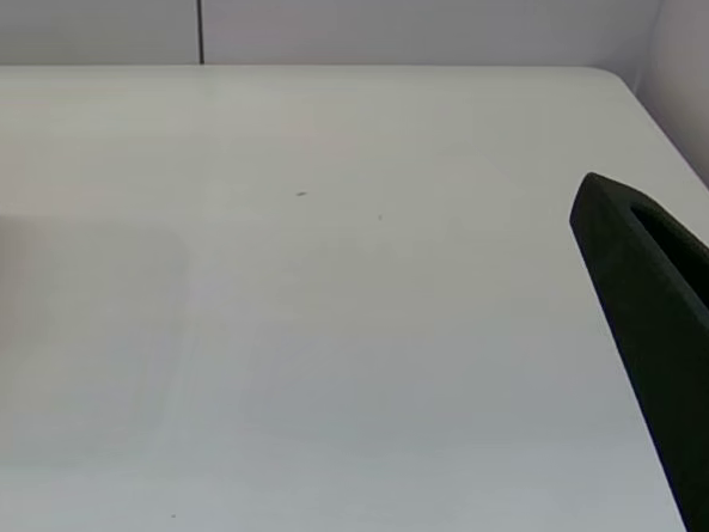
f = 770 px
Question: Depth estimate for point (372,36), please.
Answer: Its depth is about 68.5cm.

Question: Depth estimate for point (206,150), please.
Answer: Its depth is about 56.1cm.

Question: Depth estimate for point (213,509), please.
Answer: Its depth is about 32.9cm.

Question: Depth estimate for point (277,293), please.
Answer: Its depth is about 44.1cm.

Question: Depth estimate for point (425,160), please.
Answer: Its depth is about 56.2cm.

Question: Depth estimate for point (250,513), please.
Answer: Its depth is about 33.0cm.

